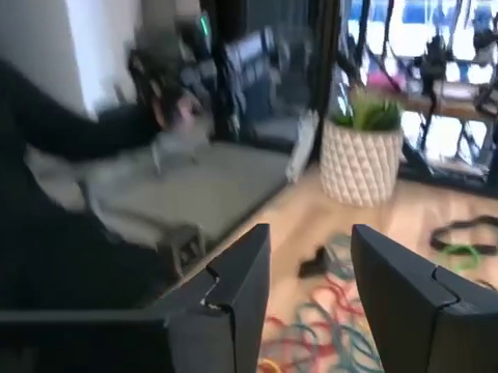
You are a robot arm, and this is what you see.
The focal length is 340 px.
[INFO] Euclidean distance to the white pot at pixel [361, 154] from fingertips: 43 centimeters.
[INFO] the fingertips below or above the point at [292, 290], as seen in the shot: Above.
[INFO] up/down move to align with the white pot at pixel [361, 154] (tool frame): 8 centimeters down.
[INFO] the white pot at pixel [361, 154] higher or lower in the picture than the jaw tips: Higher.
